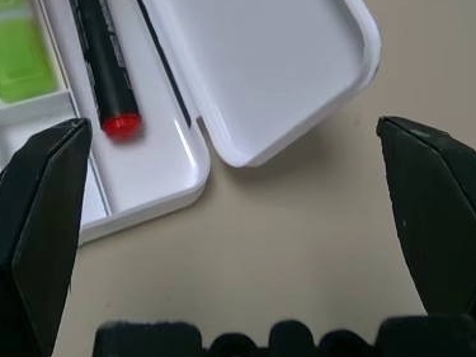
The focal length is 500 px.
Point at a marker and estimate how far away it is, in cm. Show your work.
Position in the image: (95, 31)
Edges: (79, 37), (113, 27)
Apparent size = √((113 − 79)² + (37 − 27)²) = 35 px
Actual size ≈ 1.6 cm
Distance = focal length × actual size ÷ apparent size = 500 × 1.6 ÷ 35 = 22.9 cm
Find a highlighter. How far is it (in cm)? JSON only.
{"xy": [3, 8], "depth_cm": 23.1}
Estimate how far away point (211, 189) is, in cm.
21.6
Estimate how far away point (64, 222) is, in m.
0.102
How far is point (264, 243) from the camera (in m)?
0.209
